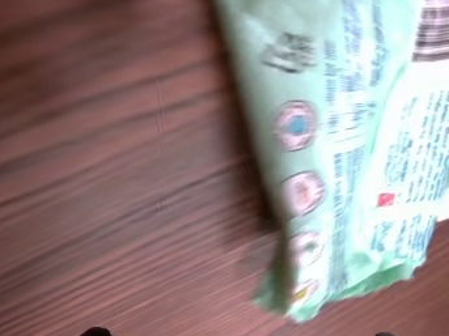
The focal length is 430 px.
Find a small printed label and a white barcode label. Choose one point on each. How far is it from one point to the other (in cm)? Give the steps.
Small printed label: pixel (296, 117), depth ≈ 10.6 cm
White barcode label: pixel (441, 16), depth ≈ 10.7 cm
Gap in the image plane ≈ 4.5 cm
Depth gap = 10.7 - 10.6 = 0.1 cm
Straight-line distance = √(gap in the image plane² + depth gap²) = √(4.5² + 0.1²) = 4.5 cm
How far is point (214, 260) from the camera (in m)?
0.165
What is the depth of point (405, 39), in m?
0.105
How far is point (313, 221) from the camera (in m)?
0.126
